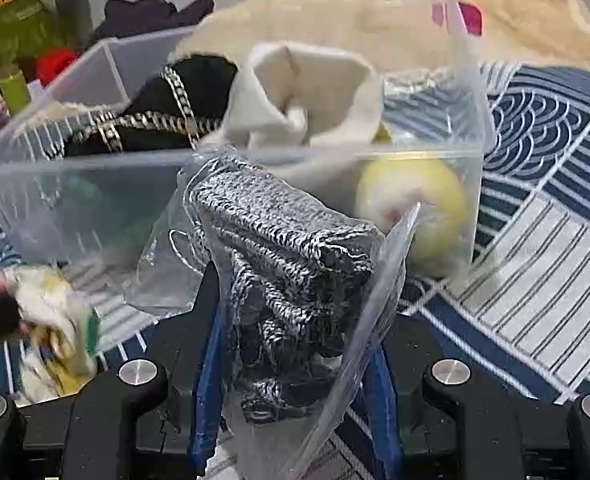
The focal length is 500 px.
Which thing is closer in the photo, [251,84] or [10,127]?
[251,84]

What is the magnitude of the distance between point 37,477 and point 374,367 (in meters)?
0.062

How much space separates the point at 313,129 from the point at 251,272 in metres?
0.117

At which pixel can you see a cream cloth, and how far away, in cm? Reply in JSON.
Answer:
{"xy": [302, 108], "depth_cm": 20.4}

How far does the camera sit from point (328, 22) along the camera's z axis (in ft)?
2.312

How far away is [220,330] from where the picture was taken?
98 mm

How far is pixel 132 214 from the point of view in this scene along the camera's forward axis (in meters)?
0.218

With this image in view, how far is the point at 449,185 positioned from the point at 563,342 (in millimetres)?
78

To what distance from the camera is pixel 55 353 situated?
0.154m

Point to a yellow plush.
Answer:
(411, 201)

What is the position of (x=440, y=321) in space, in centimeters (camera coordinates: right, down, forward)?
(5.9, 3.4, 19.5)

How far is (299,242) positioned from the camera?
0.341 feet

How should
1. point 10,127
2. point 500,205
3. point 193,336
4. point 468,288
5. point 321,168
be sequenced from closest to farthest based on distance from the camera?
point 193,336
point 321,168
point 468,288
point 500,205
point 10,127

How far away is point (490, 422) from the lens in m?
0.069

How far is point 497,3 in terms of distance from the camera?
0.705 metres

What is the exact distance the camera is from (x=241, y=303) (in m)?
0.105

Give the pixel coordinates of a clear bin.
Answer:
(35, 196)

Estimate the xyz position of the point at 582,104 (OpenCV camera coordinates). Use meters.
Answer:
(0.168, -0.073, 0.247)

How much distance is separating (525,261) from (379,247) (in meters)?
0.129

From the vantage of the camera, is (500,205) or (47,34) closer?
(500,205)
